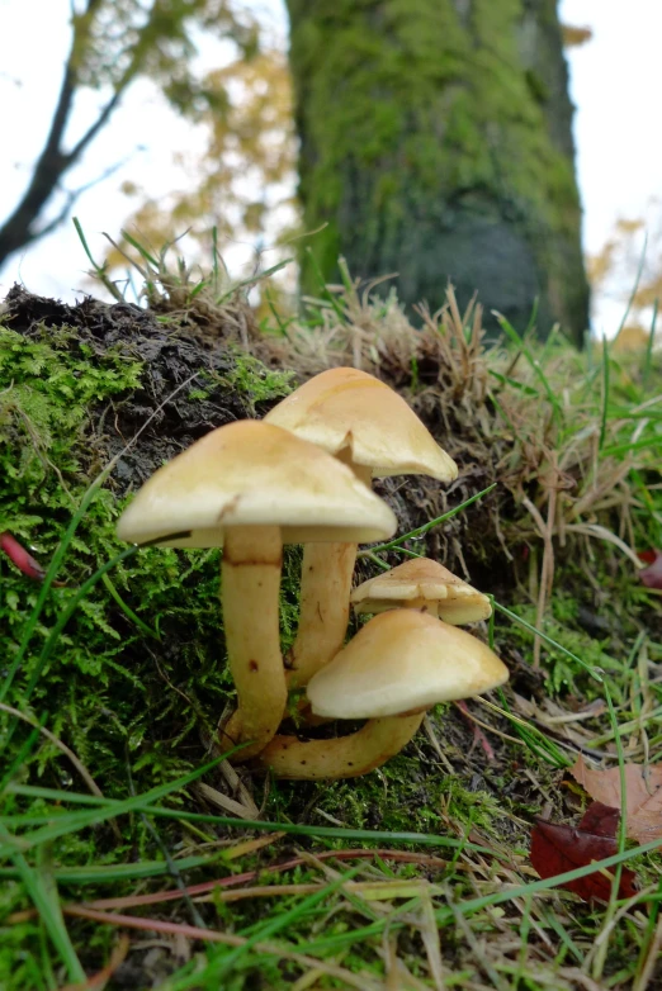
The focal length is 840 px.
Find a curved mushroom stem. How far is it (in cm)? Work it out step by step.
Pixel: (254, 635)
Endpoints: (251, 526), (254, 754)
Size in pixels = sqrt((254 - 251)^2 + (754 - 526)^2) = 228 px
Physical size ≈ 5.0 cm
Distance from the camera = focal length * physical size / size in pixels = 840 * 5.0 / 228 = 18.4 cm
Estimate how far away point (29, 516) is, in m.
0.20
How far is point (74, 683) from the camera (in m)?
0.20
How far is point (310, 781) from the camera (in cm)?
20.7
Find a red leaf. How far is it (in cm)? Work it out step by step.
Pixel: (580, 853)
Endpoints: (534, 826), (636, 888)
Size in pixels = sqrt((636 - 534)^2 + (888 - 826)^2) = 119 px
Physical size ≈ 2.8 cm
Distance from the camera = focal length * physical size / size in pixels = 840 * 2.8 / 119 = 19.8 cm
